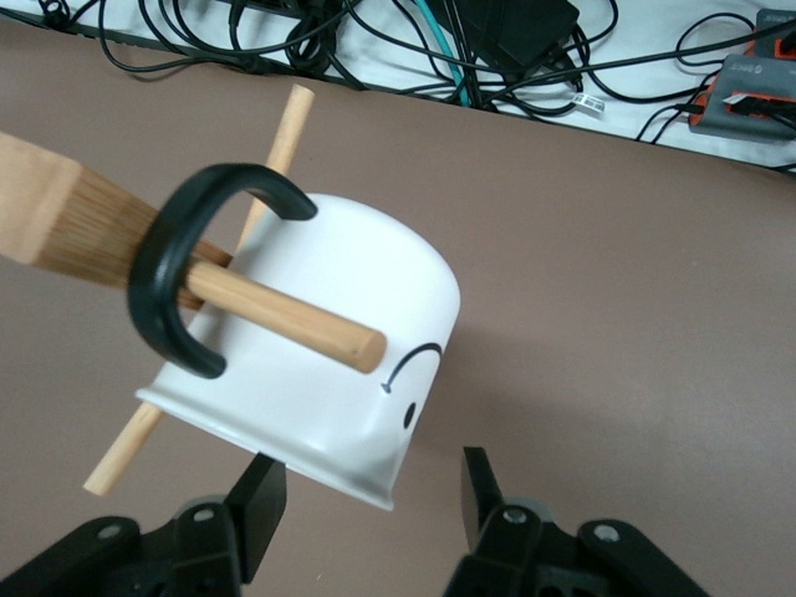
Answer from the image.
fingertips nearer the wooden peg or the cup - the cup
